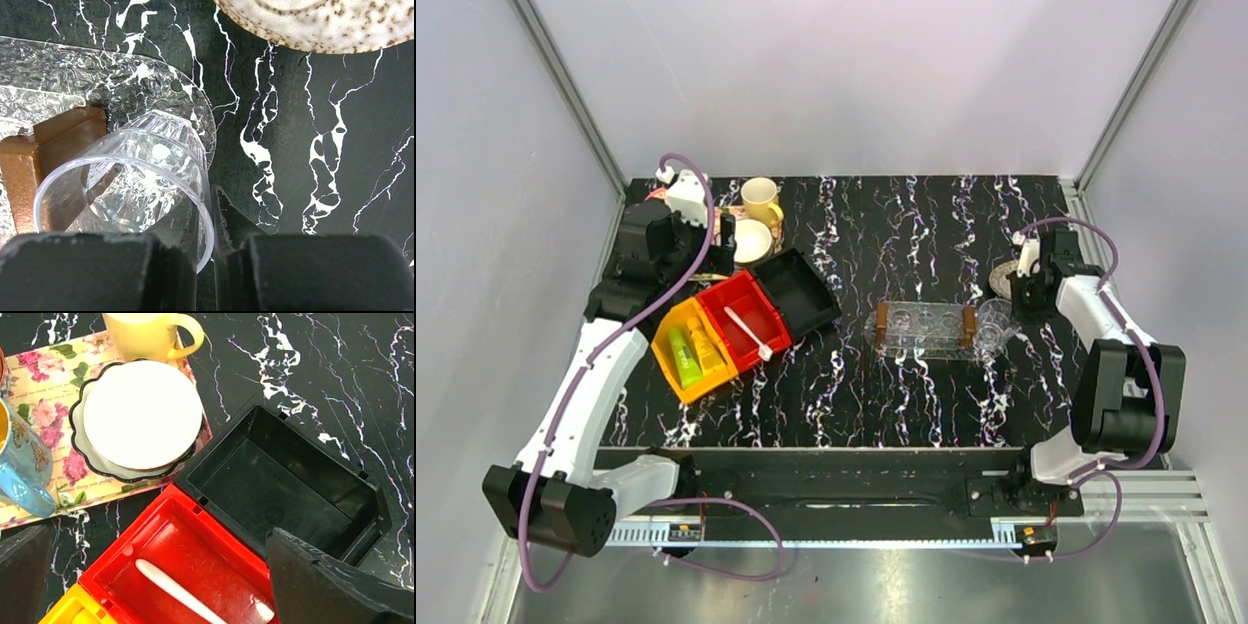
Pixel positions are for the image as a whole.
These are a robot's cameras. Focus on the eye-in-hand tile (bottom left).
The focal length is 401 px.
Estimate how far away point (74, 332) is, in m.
0.52
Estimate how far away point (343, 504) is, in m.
0.40
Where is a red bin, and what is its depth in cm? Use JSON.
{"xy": [179, 543], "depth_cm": 42.1}
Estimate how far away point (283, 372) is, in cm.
47.8
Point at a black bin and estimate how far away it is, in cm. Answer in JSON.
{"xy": [282, 481], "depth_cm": 43.2}
